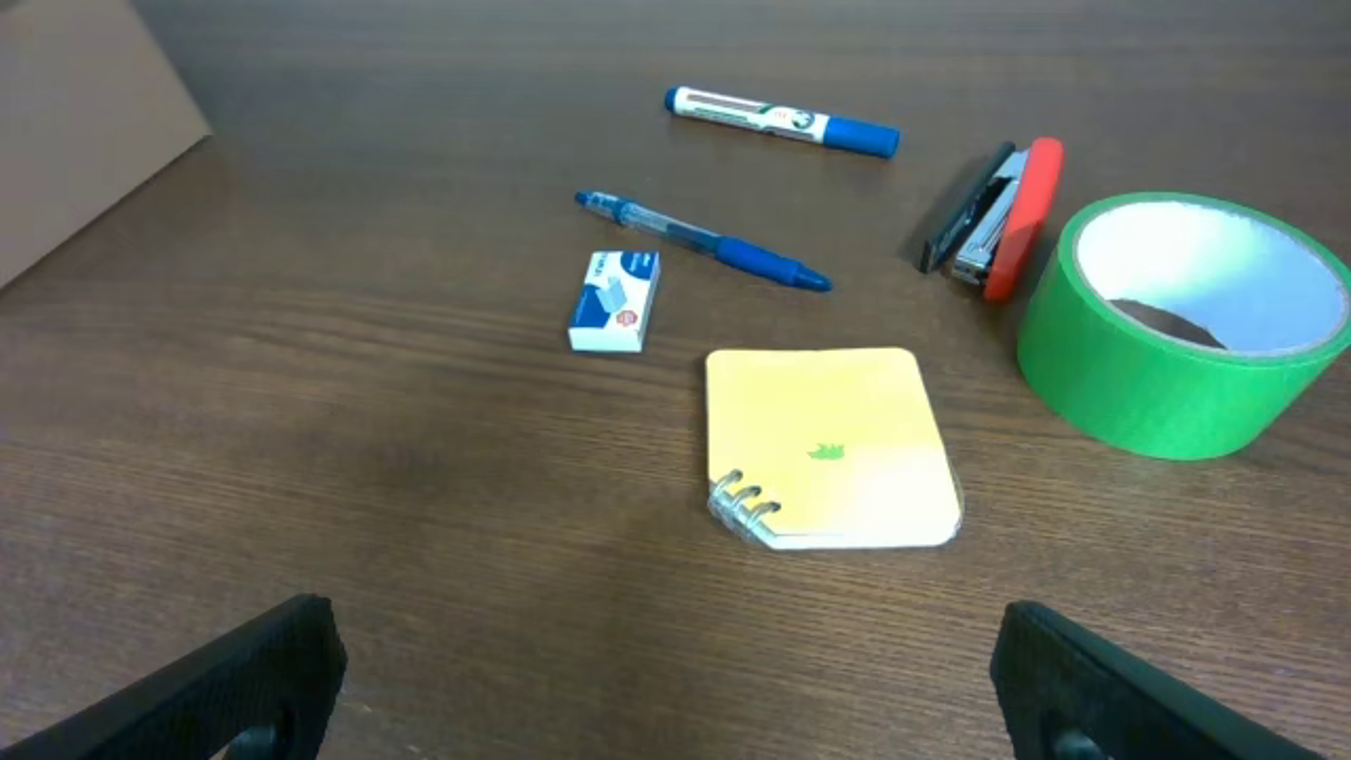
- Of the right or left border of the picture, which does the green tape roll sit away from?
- Left.
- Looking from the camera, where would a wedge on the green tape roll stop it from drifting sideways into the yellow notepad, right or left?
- Left.
